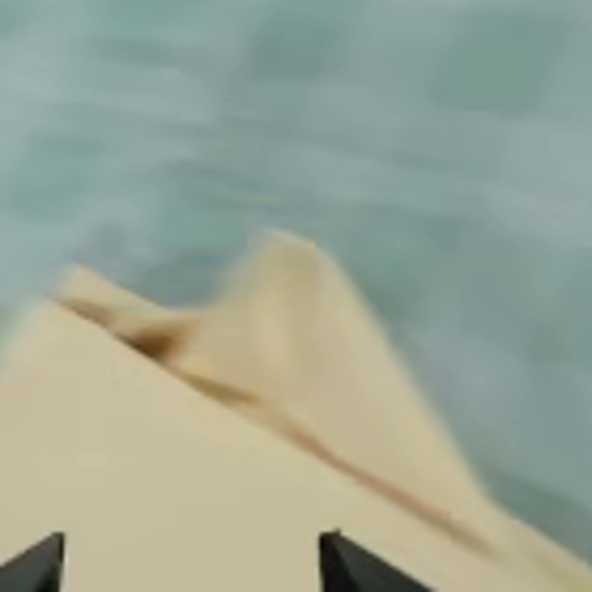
> Are the camera and pixel [547, 31] separated by more than 20 centimetres? (yes/no)
Yes
> Estimate the distance that separates pixel [74, 27] and pixel [479, 291]. I need it in centimeters.
Roughly 22 centimetres
> Along the viewing direction, how far away is pixel [347, 555] (centimeters)?
Roughly 18 centimetres
> Tell me how far into the scene pixel [479, 291] sits, measured from the camera. I need it in centimeters.
Roughly 33 centimetres
> Any idea how far pixel [232, 547] is from pixel [347, 555] (centimeters)?
Roughly 16 centimetres
> Please determine how far apart pixel [547, 31] and pixel [176, 445] are. I need it in centimeters.
Roughly 19 centimetres
> When you look at this picture and think about how far things are from the camera, which would you say is nearer, pixel [74, 27] or pixel [283, 278]?
Pixel [283, 278]
> Tell me how far into the scene pixel [176, 445] sits, measured from the camera. I need it in centimeters.
Roughly 35 centimetres
